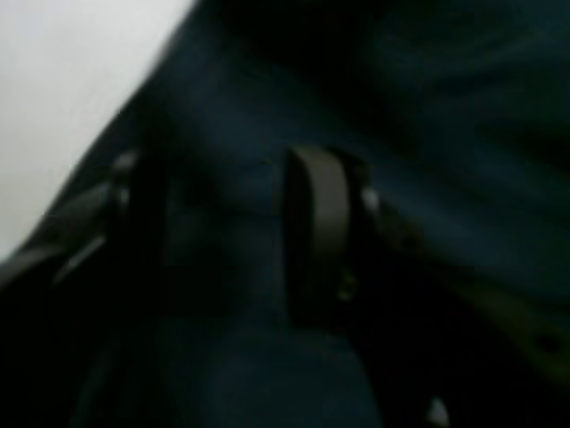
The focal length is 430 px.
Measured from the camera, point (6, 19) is eleven centimetres away.
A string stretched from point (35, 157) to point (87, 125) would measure two centimetres.
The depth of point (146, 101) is thirteen centimetres.
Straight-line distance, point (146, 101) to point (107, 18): three centimetres.
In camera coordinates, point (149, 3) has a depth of thirteen centimetres.
